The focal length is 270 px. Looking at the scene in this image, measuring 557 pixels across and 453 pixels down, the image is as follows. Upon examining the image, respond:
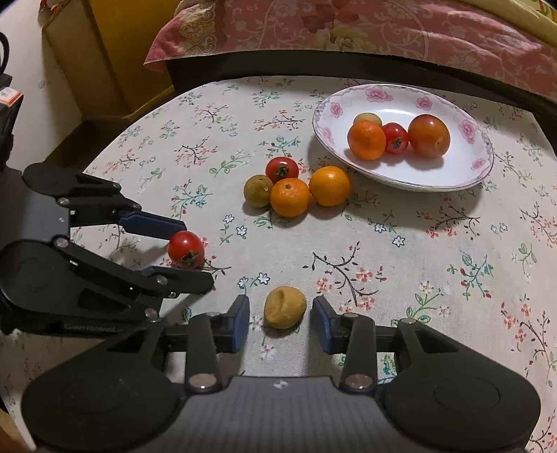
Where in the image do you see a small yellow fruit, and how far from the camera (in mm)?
(285, 307), 134 mm

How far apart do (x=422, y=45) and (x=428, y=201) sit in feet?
0.73

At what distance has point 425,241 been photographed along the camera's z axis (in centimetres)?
18.0

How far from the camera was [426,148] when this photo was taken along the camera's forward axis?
0.21 m

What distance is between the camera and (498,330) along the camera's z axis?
0.13 meters

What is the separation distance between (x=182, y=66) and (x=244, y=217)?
40.1 cm

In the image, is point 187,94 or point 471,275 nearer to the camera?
point 471,275

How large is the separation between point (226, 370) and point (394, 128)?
0.773ft

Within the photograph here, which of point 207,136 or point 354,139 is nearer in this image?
point 354,139

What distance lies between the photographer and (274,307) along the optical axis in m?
0.14

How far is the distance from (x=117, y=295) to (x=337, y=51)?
0.38 metres

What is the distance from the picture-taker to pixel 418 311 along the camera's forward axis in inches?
5.95

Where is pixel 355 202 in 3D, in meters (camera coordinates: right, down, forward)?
(0.063, -0.020, 0.213)

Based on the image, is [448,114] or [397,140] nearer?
[397,140]

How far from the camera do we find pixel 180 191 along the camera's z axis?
0.829 ft

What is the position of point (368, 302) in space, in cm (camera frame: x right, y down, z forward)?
(5.9, 4.9, 16.2)

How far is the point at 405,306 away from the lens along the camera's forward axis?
0.509ft

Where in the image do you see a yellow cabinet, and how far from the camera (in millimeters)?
[128,46], 590 millimeters

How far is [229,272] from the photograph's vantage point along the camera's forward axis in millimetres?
191
